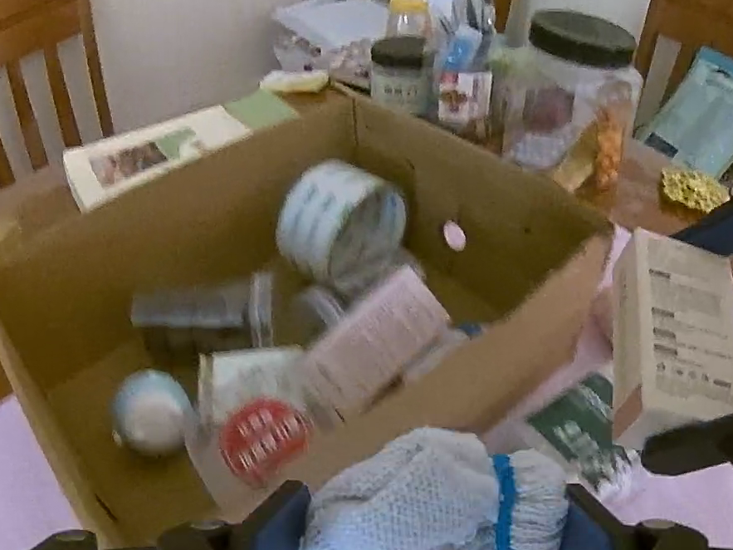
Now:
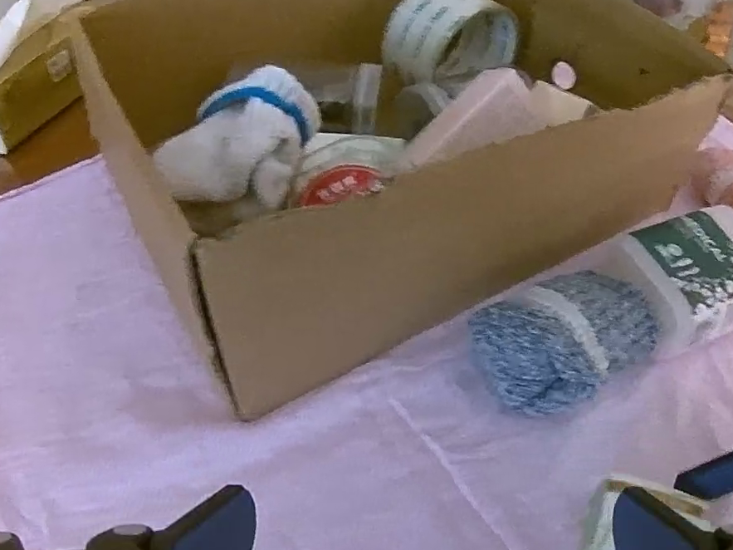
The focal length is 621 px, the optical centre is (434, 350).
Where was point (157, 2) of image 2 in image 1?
[52, 245]
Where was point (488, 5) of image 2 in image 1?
[372, 183]
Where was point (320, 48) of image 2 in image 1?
[215, 256]
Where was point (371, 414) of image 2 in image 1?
out of view
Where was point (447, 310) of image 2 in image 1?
hidden
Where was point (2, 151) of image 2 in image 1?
out of view
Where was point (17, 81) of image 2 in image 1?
out of view
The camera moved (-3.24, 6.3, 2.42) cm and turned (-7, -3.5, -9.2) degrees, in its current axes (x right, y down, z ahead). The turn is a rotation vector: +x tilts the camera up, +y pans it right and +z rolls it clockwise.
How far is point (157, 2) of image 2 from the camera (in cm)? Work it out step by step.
Same point in image 1: (52, 245)
Lens distortion: too large to triangulate
Depth ≈ 27.8 cm
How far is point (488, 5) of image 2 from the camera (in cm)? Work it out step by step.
Same point in image 1: (372, 183)
Lens distortion: too large to triangulate
Depth ≈ 33.7 cm
